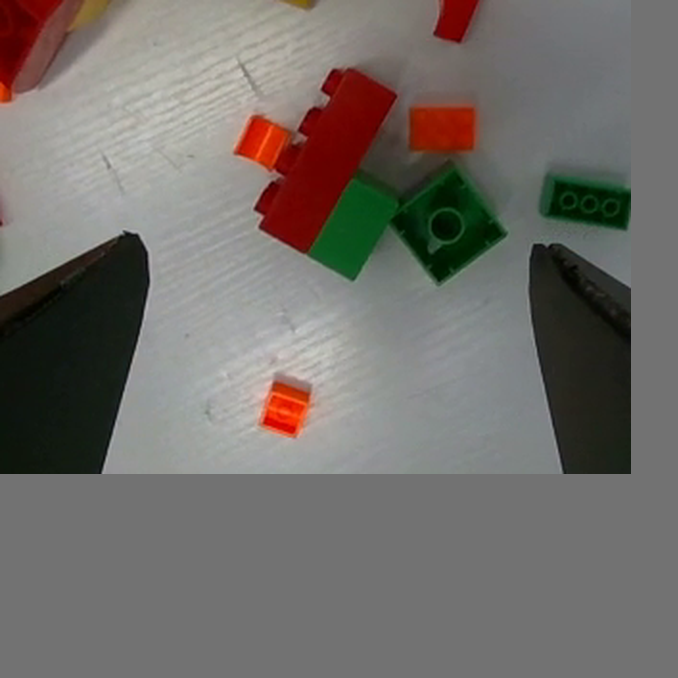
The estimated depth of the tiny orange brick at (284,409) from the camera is 11.9 in.
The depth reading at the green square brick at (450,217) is 10.6 in.
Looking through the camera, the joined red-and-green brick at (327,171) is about 10.0 in away.
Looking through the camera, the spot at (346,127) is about 9.9 in away.
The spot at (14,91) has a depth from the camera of 10.6 in.
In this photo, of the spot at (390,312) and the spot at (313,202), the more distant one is the spot at (390,312).
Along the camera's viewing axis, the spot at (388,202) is 10.1 in out.
